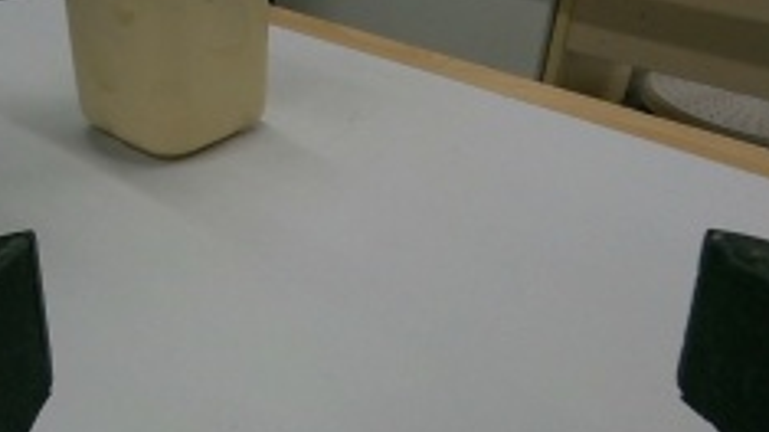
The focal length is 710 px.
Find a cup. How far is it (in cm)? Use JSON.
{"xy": [165, 27], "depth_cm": 32.0}
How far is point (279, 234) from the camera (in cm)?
30.6
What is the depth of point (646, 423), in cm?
22.0
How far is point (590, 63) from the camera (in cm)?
165.4
